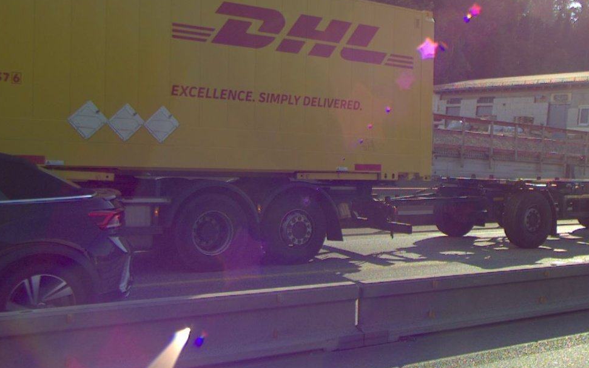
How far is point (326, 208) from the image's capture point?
946cm

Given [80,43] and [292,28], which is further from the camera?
[292,28]

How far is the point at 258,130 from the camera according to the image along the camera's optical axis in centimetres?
853

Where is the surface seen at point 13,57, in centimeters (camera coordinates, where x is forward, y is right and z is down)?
(706, -323, -140)

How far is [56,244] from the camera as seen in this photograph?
191 inches

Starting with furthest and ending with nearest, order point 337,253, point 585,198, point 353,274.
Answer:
point 585,198 > point 337,253 > point 353,274

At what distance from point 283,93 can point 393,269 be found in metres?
2.87

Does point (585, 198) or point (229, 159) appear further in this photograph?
point (585, 198)

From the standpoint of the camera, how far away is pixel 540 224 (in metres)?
11.5

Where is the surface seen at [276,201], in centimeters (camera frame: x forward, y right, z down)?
(886, -26, 25)

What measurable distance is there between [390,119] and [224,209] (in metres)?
3.09

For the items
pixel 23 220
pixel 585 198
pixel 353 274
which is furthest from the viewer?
pixel 585 198

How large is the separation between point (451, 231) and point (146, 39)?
8009 millimetres

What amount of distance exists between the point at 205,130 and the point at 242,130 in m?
0.53

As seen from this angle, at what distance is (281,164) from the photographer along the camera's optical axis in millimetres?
8695

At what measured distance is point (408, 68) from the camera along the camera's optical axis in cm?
969

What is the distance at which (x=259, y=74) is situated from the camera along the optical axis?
8.49m

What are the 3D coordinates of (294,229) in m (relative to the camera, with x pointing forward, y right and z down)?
(8.97, 0.01, 0.65)

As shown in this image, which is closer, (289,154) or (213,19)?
(213,19)

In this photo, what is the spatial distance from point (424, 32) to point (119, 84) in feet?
16.7

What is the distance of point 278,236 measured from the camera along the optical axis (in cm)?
890

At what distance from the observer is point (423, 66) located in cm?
980

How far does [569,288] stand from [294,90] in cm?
452
